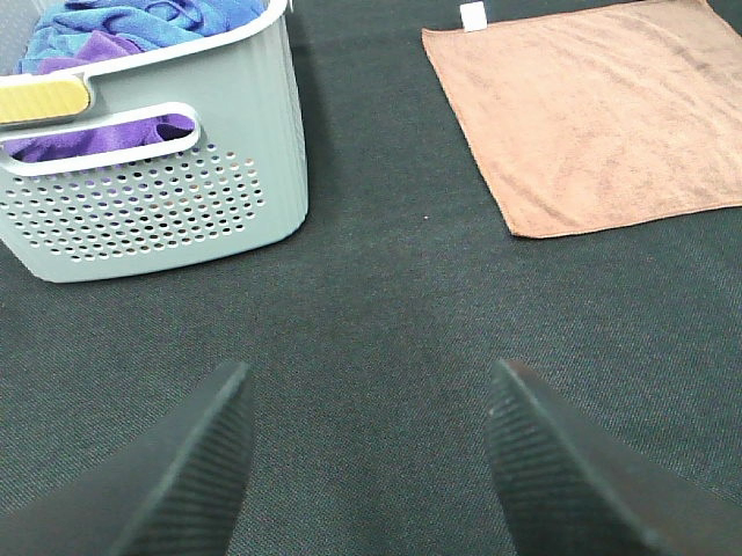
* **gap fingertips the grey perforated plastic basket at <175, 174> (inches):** 12.1
